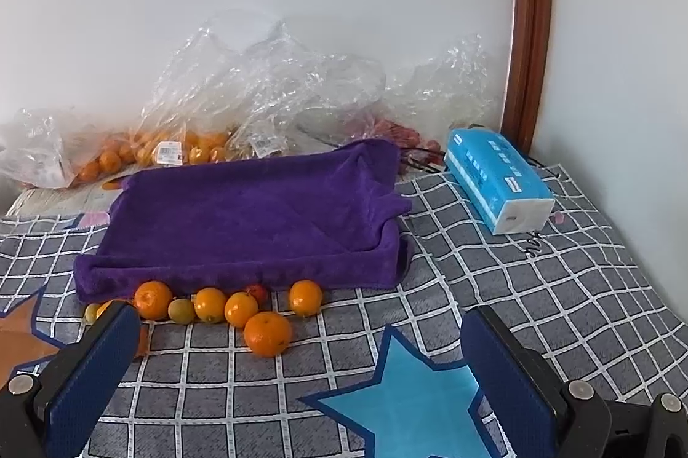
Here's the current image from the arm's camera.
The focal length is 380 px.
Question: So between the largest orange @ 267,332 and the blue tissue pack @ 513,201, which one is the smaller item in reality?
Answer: The largest orange.

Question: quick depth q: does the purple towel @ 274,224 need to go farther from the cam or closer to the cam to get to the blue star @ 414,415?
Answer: Closer.

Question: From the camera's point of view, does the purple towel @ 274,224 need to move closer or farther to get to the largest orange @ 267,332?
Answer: Closer.

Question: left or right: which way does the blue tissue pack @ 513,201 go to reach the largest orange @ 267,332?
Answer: Left.

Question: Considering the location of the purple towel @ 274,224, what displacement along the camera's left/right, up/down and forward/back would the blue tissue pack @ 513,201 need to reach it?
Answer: Left by 26.8 cm, down by 2.7 cm, forward by 8.1 cm.

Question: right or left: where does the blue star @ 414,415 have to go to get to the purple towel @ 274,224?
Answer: Left.

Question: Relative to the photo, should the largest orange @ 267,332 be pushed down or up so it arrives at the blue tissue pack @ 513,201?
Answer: Up.

